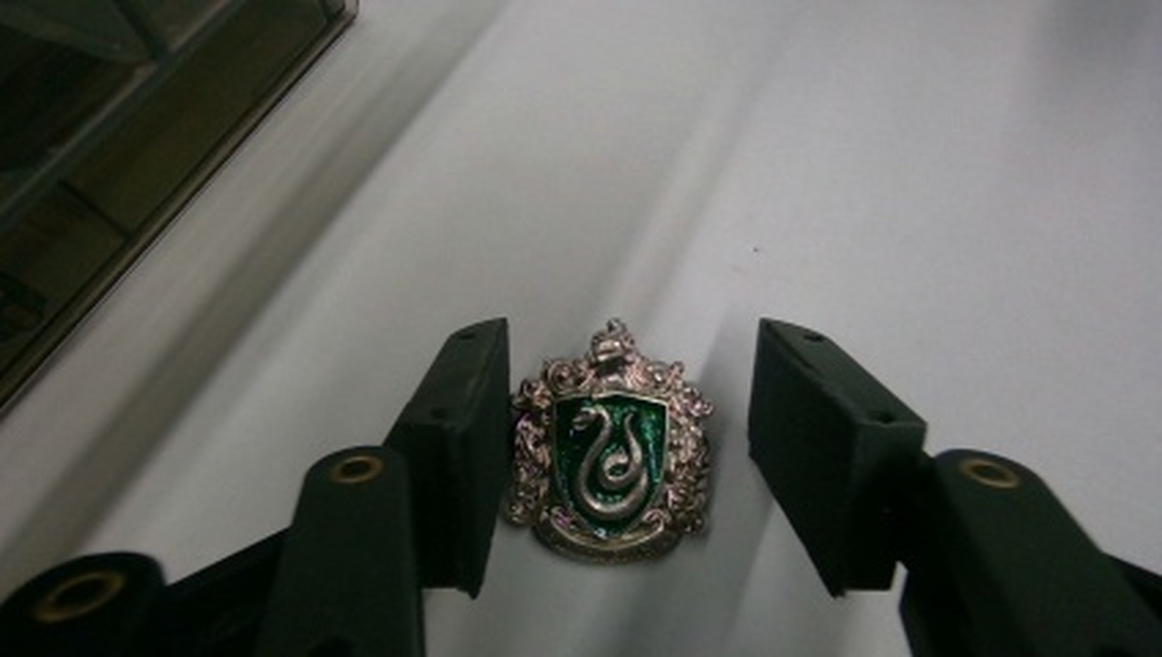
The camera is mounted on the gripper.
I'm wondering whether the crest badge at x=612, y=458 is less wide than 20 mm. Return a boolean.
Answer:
False
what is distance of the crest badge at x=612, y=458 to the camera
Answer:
The picture puts the crest badge at x=612, y=458 at a depth of 99 mm.
